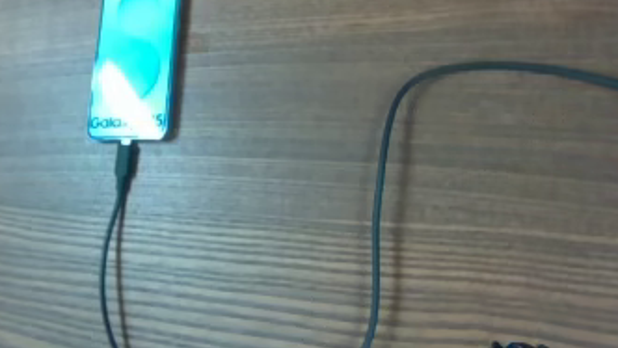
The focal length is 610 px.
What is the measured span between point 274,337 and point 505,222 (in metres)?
0.148

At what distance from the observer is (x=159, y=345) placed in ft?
1.290

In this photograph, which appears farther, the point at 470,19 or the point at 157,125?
the point at 157,125

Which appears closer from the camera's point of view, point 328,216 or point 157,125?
point 328,216

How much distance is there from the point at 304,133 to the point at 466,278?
0.127m

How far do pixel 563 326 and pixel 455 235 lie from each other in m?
0.068

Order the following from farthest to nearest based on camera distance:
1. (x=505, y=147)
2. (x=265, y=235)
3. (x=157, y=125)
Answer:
(x=157, y=125) → (x=265, y=235) → (x=505, y=147)

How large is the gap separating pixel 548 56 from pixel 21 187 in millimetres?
375

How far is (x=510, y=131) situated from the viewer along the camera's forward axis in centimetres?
35.7

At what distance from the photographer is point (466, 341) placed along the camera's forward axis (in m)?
0.346

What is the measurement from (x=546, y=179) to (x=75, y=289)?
31.1cm

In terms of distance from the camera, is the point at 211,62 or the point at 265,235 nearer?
the point at 265,235

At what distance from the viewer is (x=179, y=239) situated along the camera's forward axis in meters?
0.402

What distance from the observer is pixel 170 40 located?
419 mm

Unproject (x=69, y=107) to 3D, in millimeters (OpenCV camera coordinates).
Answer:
(-187, -52, 446)

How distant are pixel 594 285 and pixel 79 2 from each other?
1.317 ft

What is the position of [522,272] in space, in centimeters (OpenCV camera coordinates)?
(11.0, 5.2, 34.4)

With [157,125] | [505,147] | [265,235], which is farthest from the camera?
[157,125]

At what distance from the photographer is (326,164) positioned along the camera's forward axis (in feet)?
1.255

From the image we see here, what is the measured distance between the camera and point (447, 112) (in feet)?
1.208

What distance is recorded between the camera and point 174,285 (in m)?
0.397

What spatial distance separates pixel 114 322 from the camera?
405 millimetres

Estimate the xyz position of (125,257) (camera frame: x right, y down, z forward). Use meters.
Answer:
(-0.129, 0.059, 0.411)
